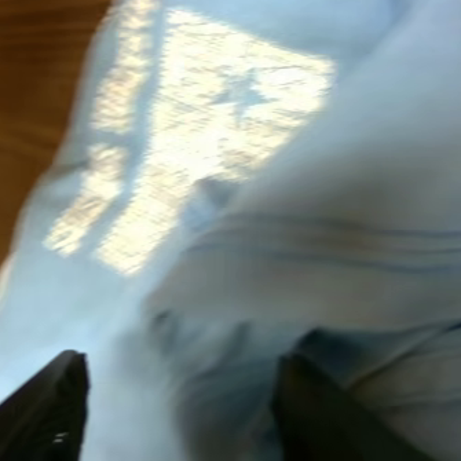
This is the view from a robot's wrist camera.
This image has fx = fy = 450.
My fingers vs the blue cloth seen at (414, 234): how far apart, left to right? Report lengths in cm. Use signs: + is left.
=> -6.2
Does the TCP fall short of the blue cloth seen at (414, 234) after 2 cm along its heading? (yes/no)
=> yes
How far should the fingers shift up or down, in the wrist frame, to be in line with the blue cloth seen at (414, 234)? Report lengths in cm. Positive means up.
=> +1.7
